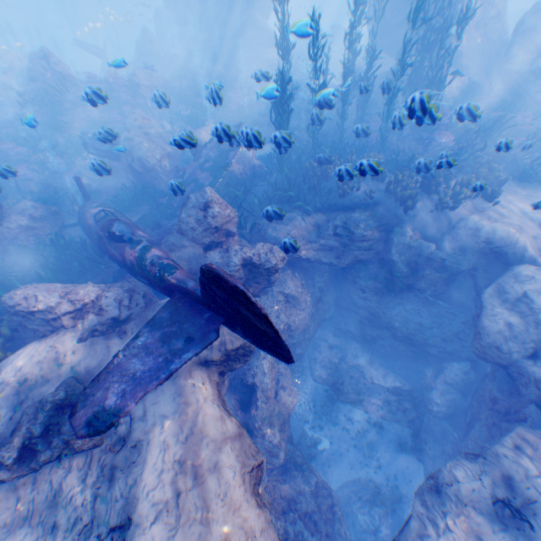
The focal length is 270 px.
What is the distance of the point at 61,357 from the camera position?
236 inches

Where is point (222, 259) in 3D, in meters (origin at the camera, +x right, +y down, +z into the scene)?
(-1.33, -0.32, 7.52)

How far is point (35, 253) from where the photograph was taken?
884 cm

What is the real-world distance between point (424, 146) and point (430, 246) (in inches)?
227

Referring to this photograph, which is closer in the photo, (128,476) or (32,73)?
(128,476)

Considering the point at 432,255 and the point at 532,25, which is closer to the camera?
the point at 432,255

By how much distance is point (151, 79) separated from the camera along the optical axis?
61.0 feet

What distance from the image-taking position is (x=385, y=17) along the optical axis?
17.9 metres

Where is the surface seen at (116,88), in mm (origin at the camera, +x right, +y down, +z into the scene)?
(-10257, -12111, 17984)

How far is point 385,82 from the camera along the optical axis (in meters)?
9.32

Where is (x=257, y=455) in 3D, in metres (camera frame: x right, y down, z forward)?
(-0.24, 3.42, 5.02)

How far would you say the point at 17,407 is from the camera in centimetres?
533

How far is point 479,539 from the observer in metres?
4.97

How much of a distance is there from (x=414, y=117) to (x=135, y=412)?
890 cm

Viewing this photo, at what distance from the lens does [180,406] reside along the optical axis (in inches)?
197

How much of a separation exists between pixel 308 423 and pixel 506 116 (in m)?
23.4

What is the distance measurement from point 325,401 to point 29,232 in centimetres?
1704

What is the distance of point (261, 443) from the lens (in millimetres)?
7312

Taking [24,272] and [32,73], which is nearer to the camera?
[24,272]

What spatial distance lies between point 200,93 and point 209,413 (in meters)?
22.1

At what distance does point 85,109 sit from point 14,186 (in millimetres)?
7580

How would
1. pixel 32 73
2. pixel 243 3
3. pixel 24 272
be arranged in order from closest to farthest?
1. pixel 24 272
2. pixel 32 73
3. pixel 243 3

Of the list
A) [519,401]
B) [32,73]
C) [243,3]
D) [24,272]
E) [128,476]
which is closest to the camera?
[128,476]
